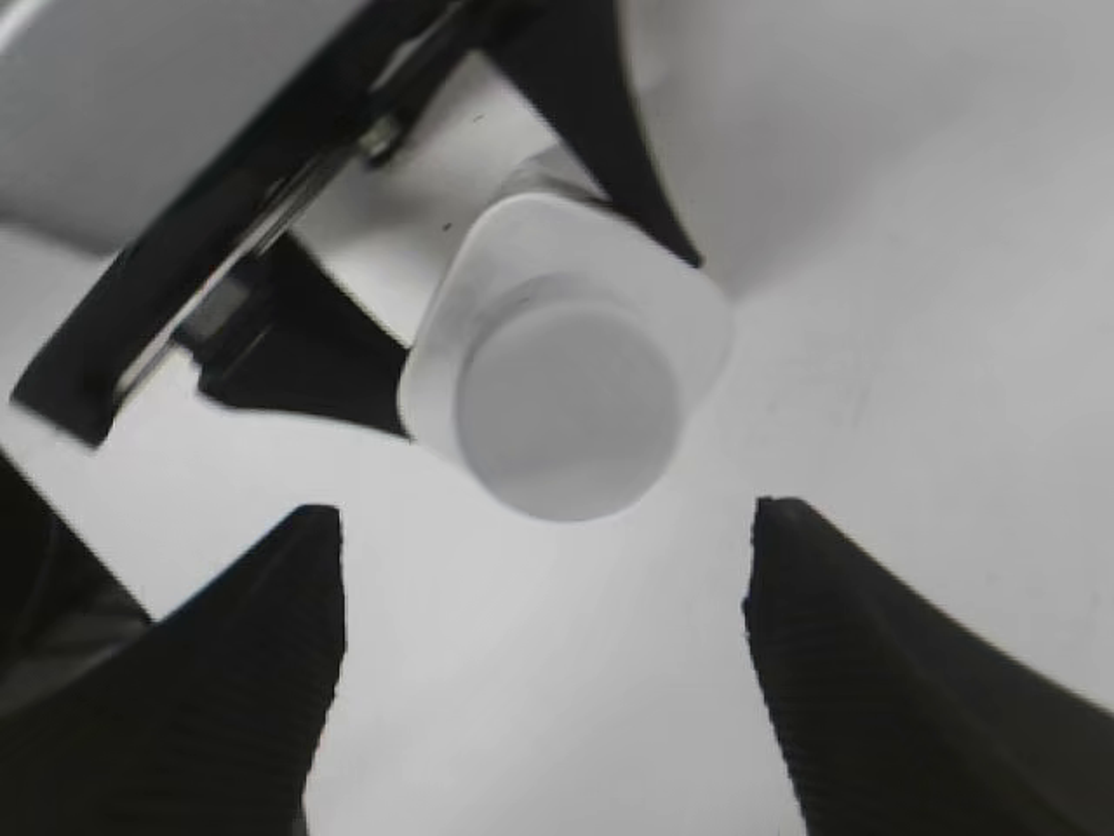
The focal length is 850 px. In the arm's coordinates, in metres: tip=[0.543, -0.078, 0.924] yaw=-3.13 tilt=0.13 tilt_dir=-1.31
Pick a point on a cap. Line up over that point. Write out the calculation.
Cap: at (568, 410)
Spot straight below the gripper: (554, 490)
Gap right in the image ≈ 0.002 m
Gap up in the image ≈ 0.014 m
Image right, in the arm's axes = (cos(yaw), sin(yaw)) = (cos(-3.13), sin(-3.13)) = (-1.000, -0.012)
Image up, in the arm's axes = (-sin(yaw), cos(yaw)) = (0.012, -1.000)
Move = gap right × image right + gap up × image up = 0.002 × (-1.000, -0.012) + 0.014 × (0.012, -1.000) = (-0.002, -0.014) m
Goal = tip + move = (0.543, -0.078) + (-0.002, -0.014) = (0.541, -0.092) m
Length of the move = √((-0.002)² + (-0.014)²) = 0.014 m
Lined up already (within 0.02 m)? 0.014 < 0.02, so yes
